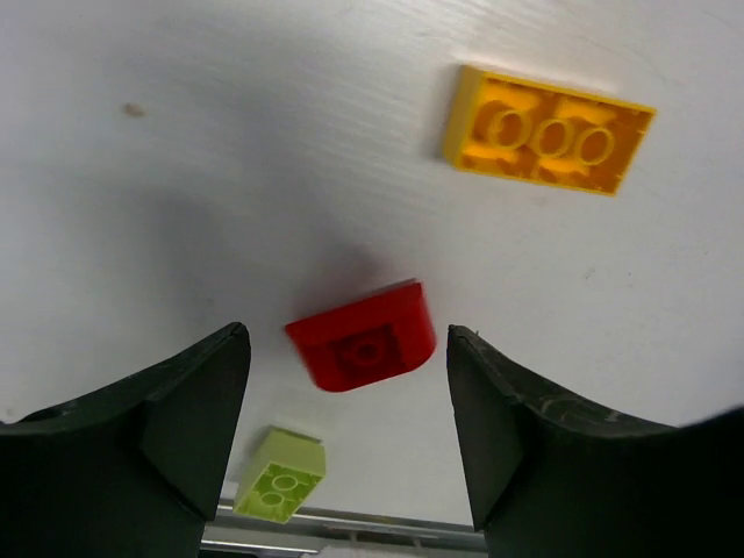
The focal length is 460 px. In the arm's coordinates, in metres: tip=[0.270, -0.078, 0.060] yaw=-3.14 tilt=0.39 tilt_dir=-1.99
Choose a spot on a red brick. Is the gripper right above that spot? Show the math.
Red brick: at (363, 344)
Going straight down, the gripper lands at: (331, 262)
Error right in the picture ≈ 0.010 m
Error up in the picture ≈ -0.032 m
Picture right, in the arm's axes = (cos(yaw), sin(yaw)) = (cos(-3.14), sin(-3.14)) = (-1.000, -0.002)
Picture up, in the arm's axes = (-sin(yaw), cos(yaw)) = (0.002, -1.000)
Move = error right · picture right + error up · picture up = 0.010 · (-1.000, -0.002) + (-0.032) · (0.002, -1.000) = (-0.010, 0.032) m
Goal = tip + move = (0.270, -0.078) + (-0.010, 0.032) = (0.260, -0.046) m
Length of the move = √((-0.010)² + 0.032²) = 0.034 m
Lined up (within 0.02 m)? 0.034 ≥ 0.02, so no
